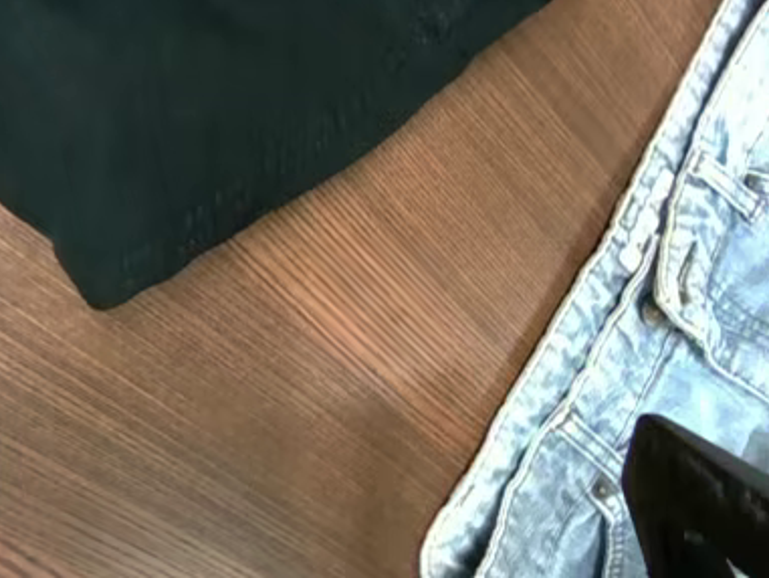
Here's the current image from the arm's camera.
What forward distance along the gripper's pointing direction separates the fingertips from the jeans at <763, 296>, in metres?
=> 0.210 metres
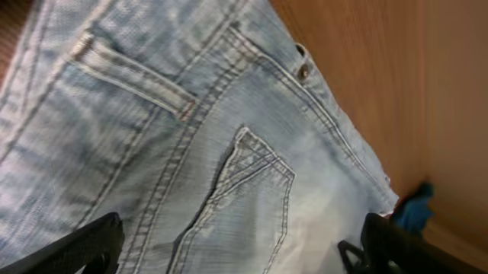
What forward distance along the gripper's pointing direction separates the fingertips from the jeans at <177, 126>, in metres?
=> 0.081 metres
